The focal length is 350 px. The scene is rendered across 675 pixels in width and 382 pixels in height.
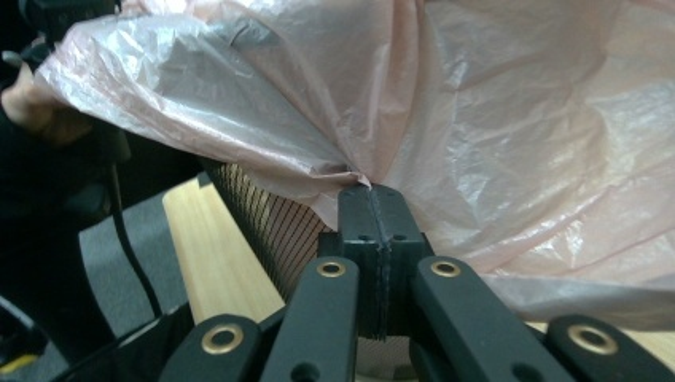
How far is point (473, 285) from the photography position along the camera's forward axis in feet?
0.219

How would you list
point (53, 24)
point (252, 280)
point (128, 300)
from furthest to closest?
point (128, 300)
point (252, 280)
point (53, 24)

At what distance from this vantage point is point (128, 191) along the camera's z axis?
1.453 m

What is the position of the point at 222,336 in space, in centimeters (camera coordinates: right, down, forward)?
(-2.0, 2.5, 5.9)

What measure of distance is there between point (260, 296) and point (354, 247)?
1.046ft

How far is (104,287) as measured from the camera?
131.1 centimetres

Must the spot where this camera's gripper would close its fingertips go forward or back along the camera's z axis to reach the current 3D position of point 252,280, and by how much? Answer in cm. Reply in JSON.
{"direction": "forward", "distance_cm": 28.1}

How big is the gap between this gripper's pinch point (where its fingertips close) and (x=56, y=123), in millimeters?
300

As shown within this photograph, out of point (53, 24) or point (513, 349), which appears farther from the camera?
point (53, 24)

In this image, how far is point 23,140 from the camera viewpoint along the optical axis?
0.288 m

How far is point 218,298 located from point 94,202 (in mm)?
173

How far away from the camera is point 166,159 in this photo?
152.1 centimetres

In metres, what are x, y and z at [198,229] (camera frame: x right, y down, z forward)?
(-0.194, 0.054, 0.486)

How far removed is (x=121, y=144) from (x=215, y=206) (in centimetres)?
22.2

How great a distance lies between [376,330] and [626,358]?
50 millimetres

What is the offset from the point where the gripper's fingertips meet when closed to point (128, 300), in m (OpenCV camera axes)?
(-0.761, 0.383, 1.130)

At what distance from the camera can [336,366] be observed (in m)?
0.051

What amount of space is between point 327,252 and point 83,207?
0.387 meters

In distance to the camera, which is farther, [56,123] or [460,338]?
[56,123]

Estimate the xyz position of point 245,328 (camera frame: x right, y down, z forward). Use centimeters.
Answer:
(-1.5, 2.4, 5.9)

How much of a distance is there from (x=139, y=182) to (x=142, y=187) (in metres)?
0.028

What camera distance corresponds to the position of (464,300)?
6.3cm

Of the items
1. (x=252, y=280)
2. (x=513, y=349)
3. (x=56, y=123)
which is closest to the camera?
(x=513, y=349)

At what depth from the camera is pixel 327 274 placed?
0.070 meters

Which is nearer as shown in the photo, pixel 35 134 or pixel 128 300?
pixel 35 134

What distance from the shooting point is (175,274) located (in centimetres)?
127.1

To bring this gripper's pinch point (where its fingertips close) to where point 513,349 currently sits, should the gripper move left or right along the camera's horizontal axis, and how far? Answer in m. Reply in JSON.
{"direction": "right", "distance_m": 0.019}
